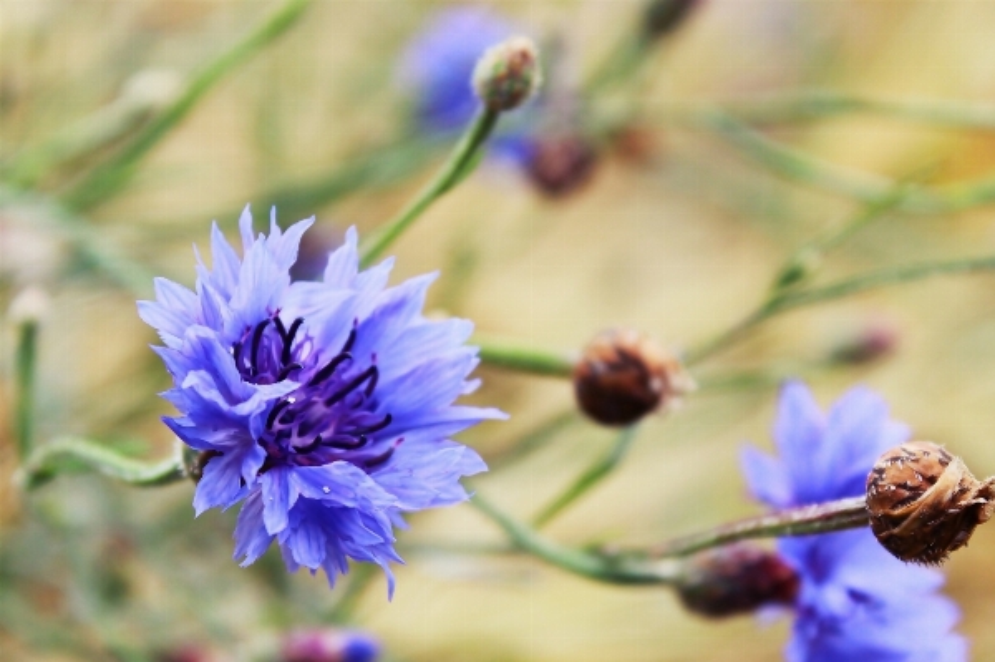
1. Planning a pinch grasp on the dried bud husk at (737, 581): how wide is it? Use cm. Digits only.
0.8
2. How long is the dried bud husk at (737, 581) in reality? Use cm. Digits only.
1.4
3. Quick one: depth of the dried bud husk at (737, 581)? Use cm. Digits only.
20.0
